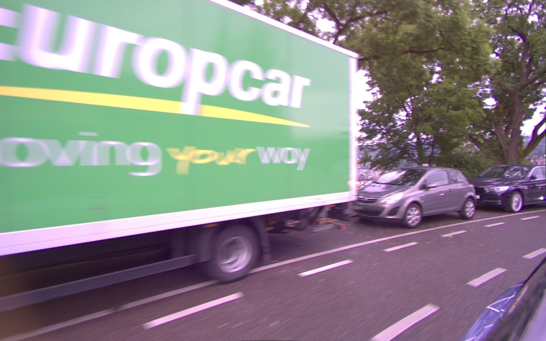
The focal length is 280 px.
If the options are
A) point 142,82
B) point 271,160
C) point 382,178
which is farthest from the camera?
point 382,178

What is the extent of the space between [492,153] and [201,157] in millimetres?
21624

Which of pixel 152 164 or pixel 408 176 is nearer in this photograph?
pixel 152 164

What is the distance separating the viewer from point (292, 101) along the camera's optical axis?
158 inches

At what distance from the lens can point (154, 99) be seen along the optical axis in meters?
2.84

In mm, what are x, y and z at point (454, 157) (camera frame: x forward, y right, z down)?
(16012, 10469, -539)

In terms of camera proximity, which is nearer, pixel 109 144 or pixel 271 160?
pixel 109 144

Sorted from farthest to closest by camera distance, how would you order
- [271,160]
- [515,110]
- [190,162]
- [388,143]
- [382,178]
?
[515,110], [388,143], [382,178], [271,160], [190,162]

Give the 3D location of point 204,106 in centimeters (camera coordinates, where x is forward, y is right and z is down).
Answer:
(316, -73, -65)

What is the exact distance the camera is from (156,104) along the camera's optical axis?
285 cm

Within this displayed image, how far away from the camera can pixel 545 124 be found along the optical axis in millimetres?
18610

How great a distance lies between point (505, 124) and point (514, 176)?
521 inches

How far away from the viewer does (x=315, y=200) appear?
4306mm

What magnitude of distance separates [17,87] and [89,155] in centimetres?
68

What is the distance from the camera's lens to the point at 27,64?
7.25ft

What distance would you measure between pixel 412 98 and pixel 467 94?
2.28m

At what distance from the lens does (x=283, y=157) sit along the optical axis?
12.8ft

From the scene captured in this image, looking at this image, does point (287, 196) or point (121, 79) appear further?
point (287, 196)

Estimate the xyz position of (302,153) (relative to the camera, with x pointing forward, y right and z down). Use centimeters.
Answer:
(416, 49, -20)

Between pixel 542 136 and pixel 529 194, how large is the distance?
12063 millimetres

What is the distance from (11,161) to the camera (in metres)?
2.17

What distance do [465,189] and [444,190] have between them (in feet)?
3.26

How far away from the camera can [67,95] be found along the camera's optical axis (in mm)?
2383
